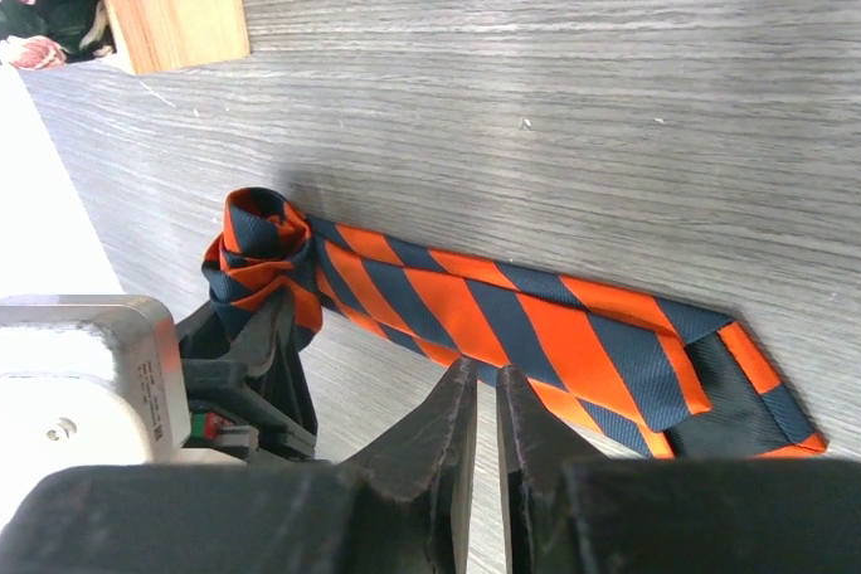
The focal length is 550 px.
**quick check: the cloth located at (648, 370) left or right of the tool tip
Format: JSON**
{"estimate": "right"}

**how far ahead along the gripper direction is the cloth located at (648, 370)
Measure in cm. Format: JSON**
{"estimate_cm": 1.3}

